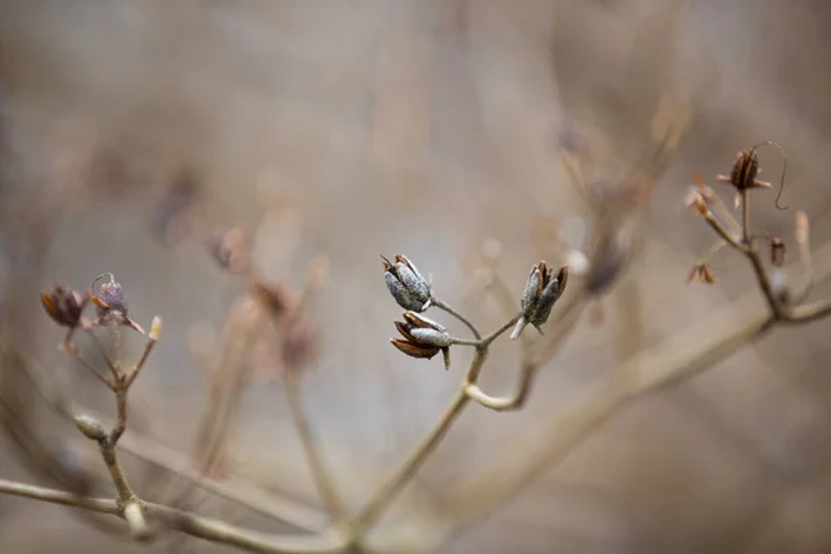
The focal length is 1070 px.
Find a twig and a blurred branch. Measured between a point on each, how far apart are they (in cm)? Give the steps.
Twig: at (427, 443), depth ≈ 11.4 cm
Blurred branch: at (312, 449), depth ≈ 13.8 cm
Offset in the image plane ≈ 1.5 cm
Depth offset = 13.8 - 11.4 = 2.4 cm
Straight-line distance = sqrt(offset in the image plane^2 + depth offset^2) = sqrt(1.5^2 + 2.4^2) = 2.8 cm
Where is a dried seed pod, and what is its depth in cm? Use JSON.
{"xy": [540, 295], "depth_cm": 9.9}
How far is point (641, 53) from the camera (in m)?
0.204
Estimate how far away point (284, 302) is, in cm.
13.1
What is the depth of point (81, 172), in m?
0.169
